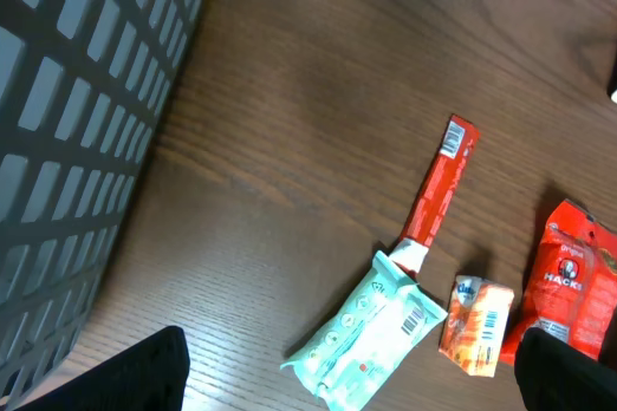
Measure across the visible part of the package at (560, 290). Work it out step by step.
Real size ≈ 8.6 cm
Edge pixels: (529, 279), (614, 309)
Size in the image = √((614 - 529)² + (309 - 279)²) = 90 px
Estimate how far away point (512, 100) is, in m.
0.368
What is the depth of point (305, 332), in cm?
33.8
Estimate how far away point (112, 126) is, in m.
0.202
